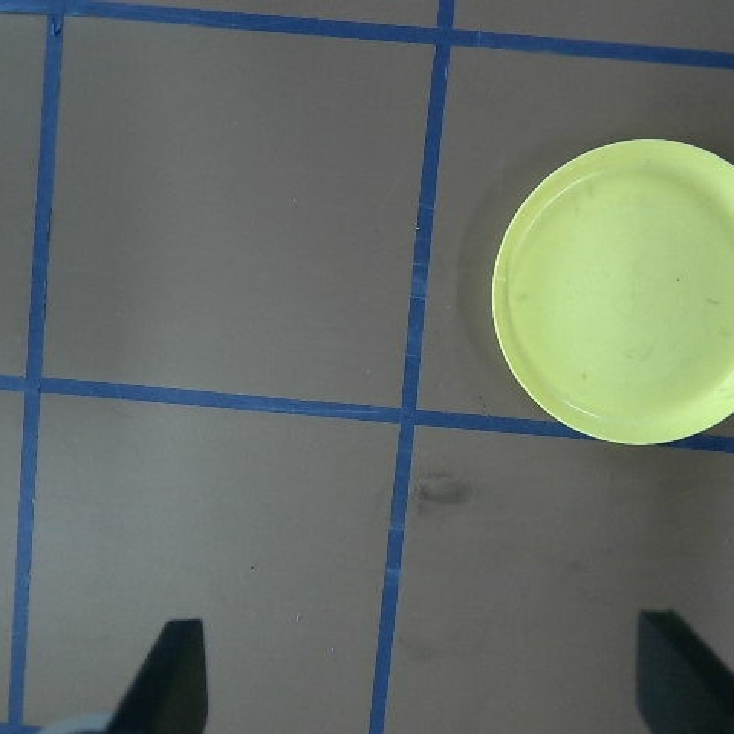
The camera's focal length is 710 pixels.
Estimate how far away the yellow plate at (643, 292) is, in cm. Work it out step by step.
True size ~ 18.7 cm
Edges: (643, 139), (643, 444)
Apparent size = 444 - 139 = 305 px
Depth = focal length * true size / apparent size = 710 * 18.7 / 305 = 43.5 cm
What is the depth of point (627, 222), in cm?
44.2
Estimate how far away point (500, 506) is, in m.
0.462
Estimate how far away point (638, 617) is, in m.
0.466
